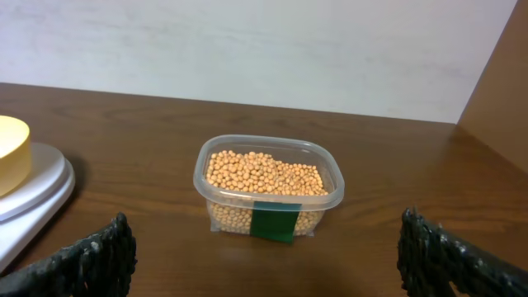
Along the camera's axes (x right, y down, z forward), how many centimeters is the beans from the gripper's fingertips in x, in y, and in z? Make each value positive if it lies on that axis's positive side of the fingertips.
0.3, -0.3, 20.5
